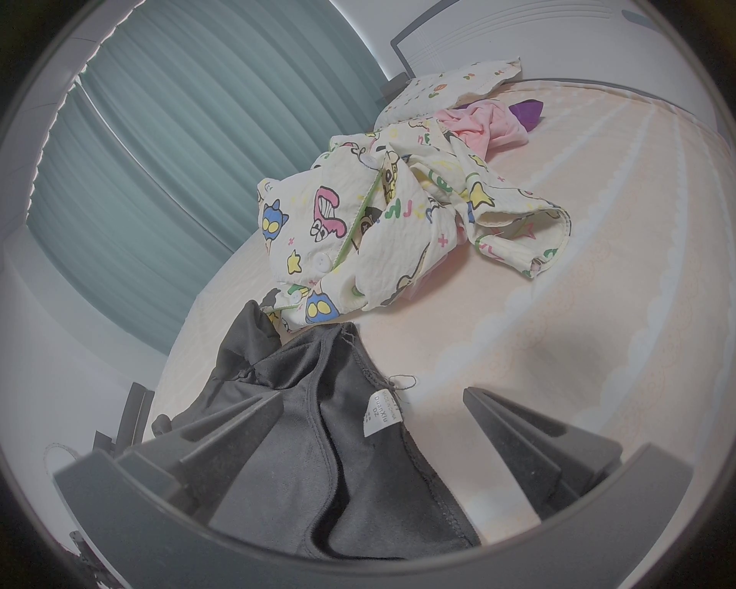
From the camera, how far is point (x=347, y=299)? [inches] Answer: Approx. 6 in
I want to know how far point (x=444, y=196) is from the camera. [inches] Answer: Approx. 6 in
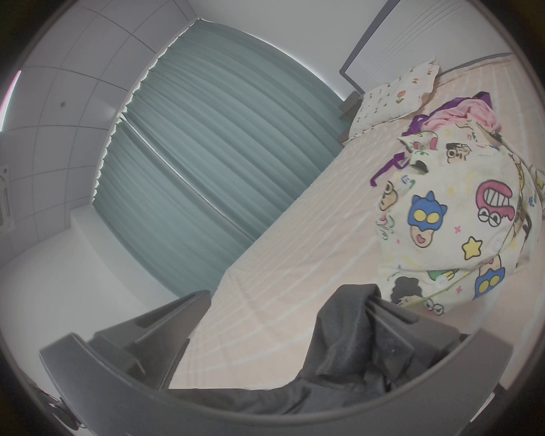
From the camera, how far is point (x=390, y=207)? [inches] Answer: Approx. 6 in
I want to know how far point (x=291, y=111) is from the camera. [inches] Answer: Approx. 48 in
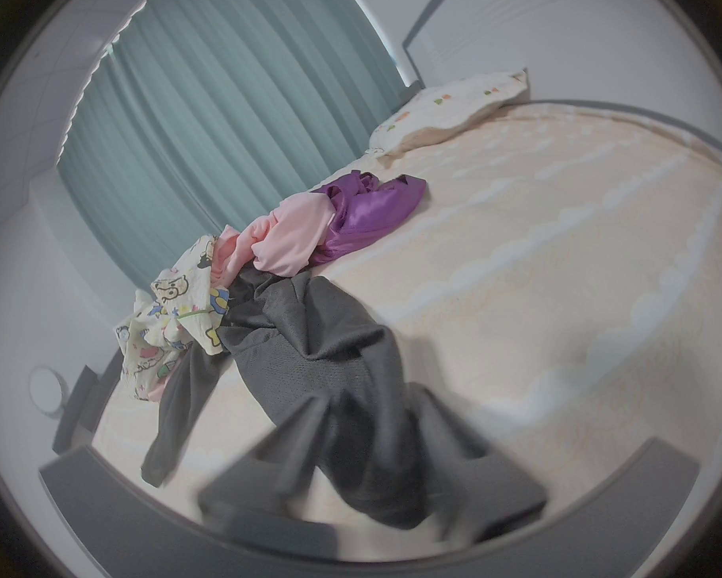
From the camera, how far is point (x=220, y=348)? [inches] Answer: Approx. 6 in
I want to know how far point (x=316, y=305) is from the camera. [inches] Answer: Approx. 6 in
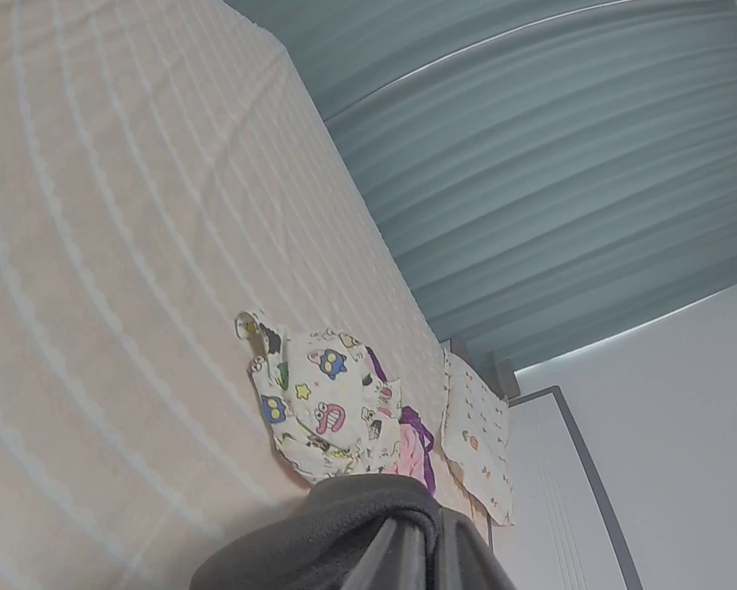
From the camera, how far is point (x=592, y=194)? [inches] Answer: Approx. 56 in
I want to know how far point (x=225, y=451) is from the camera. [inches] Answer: Approx. 14 in
